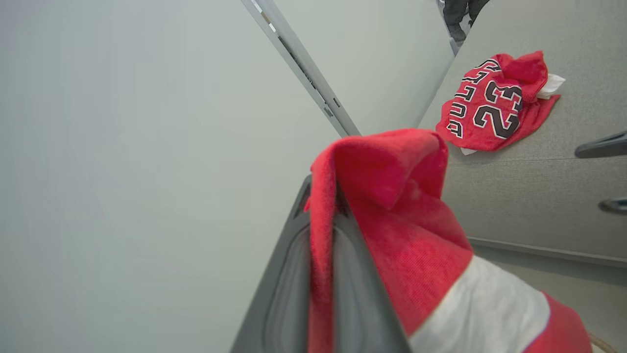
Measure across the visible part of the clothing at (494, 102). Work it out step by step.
Actual size ≈ 15.2 cm
Edge pixels: (477, 66), (513, 142)
Apparent size = √((513 − 477)² + (142 − 66)²) = 84 px
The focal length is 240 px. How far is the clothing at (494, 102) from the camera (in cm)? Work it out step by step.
Depth = focal length × actual size ÷ apparent size = 240 × 15.2 ÷ 84 = 43.4 cm
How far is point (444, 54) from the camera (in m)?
1.225
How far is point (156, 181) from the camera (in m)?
0.472
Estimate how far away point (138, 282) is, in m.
0.451
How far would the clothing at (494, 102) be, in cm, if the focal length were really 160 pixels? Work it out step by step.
Depth = focal length × actual size ÷ apparent size = 160 × 15.2 ÷ 84 = 29.0 cm
